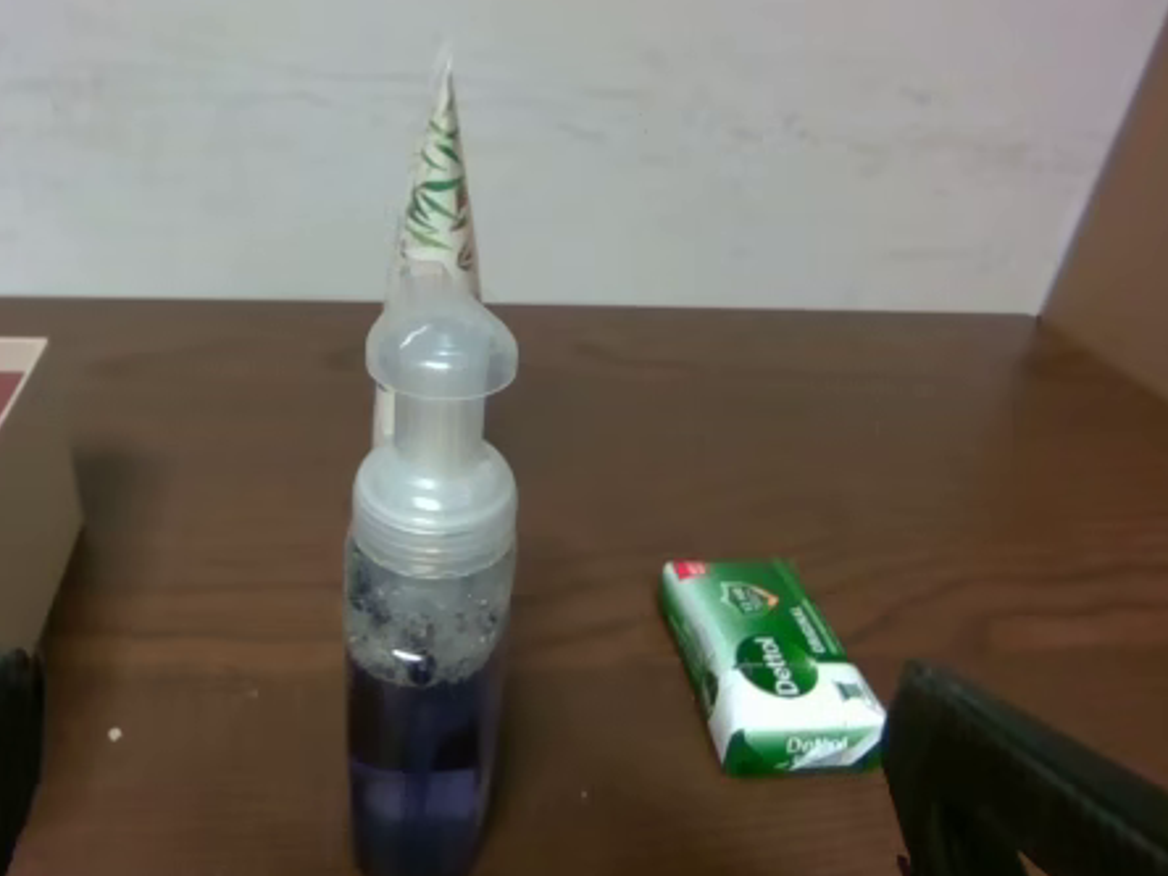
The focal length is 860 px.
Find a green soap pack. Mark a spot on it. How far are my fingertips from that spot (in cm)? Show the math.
Where the fingertips would meet: at (458, 725), depth ~ 9.5 cm
Green soap pack: at (793, 708), depth ~ 28.2 cm
Ahead = object depth - fingertip depth = 28.2 - 9.5 = 18.7 cm
Right of the fingertips ~ 11.0 cm
Down from the fingertips ~ 6.4 cm
Straight-line distance = sqrt(ahead**2 + right**2 + down**2) = sqrt(18.7**2 + 11.0**2 + 6.4**2) = 22.6 cm
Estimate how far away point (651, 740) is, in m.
0.300
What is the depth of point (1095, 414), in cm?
54.1
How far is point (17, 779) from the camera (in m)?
0.091
